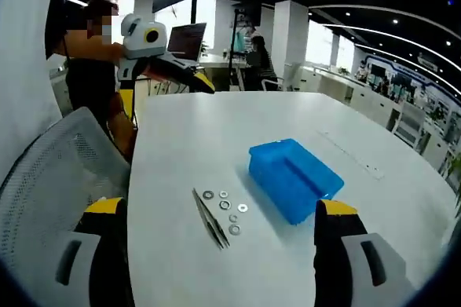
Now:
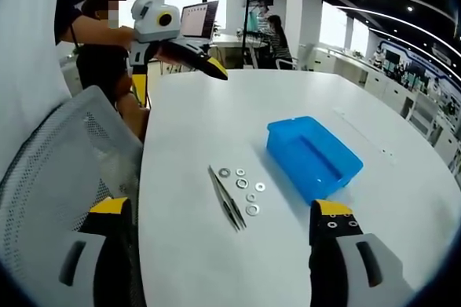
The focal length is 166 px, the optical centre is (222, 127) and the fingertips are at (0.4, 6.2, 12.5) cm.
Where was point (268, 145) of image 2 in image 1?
[250, 168]
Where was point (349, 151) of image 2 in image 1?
[330, 171]
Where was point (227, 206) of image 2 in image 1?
[211, 227]
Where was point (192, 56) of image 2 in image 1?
[179, 71]
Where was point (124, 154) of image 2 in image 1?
[112, 175]
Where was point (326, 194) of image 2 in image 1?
[308, 212]
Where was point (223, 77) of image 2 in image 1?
[210, 91]
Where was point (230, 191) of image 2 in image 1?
[214, 212]
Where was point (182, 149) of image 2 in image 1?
[168, 172]
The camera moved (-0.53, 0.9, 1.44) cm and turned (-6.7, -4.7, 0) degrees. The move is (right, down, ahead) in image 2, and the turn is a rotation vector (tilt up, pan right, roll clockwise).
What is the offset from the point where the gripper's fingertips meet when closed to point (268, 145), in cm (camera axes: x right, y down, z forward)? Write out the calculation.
In image 1: (250, 168)
Lens distortion: small
With the camera's turn undone = (250, 168) rotated by (6.7, 4.7, 0) degrees = (263, 148)
Shift in x = 263 - 268 = -5 px, too small to triangulate
Depth ≈ 30.8 cm
Right of the camera ≈ 8.9 cm
Down from the camera ≈ 3.5 cm
Offset = (right, down, depth) - fingertips = (8.9, 3.5, 30.8) - (0.4, 6.2, 12.5) = (8.5, -2.7, 18.3) cm
Would the fingertips close on that exact spot? no
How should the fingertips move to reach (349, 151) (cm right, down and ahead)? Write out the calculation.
In image 1: (330, 171)
Lens distortion: too large to triangulate
Depth ≈ 23.2 cm
Right of the camera ≈ 22.9 cm
Down from the camera ≈ 4.4 cm
Offset = (right, down, depth) - fingertips = (22.9, 4.4, 23.2) - (0.4, 6.2, 12.5) = (22.5, -1.8, 10.7) cm
Would the fingertips close on that exact spot? no
